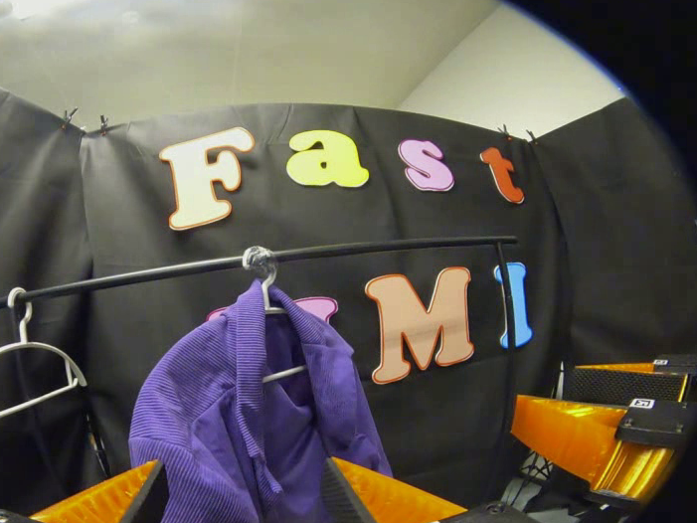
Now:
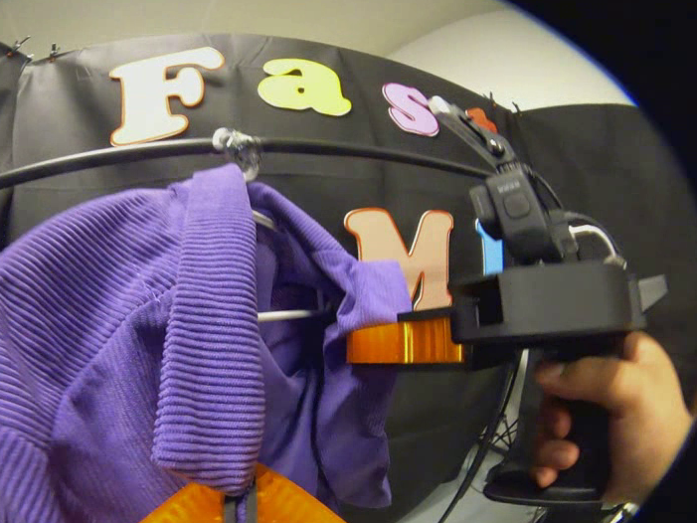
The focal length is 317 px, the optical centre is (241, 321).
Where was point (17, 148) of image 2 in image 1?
[91, 226]
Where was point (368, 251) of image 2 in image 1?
[387, 312]
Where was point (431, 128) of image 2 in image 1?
[446, 183]
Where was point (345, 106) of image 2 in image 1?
[363, 176]
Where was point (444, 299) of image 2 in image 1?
[465, 349]
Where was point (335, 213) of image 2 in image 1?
[357, 281]
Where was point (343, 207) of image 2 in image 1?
[364, 275]
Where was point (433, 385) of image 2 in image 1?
[456, 424]
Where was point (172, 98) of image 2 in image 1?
[216, 183]
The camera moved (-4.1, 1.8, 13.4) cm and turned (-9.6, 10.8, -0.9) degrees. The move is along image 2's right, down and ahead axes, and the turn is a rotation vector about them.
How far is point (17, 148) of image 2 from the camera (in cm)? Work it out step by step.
In image 1: (91, 226)
Lens distortion: too large to triangulate
Estimated depth ≈ 45.3 cm
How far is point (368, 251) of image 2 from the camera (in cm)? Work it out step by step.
In image 1: (387, 312)
Lens distortion: too large to triangulate
Estimated depth ≈ 58.5 cm
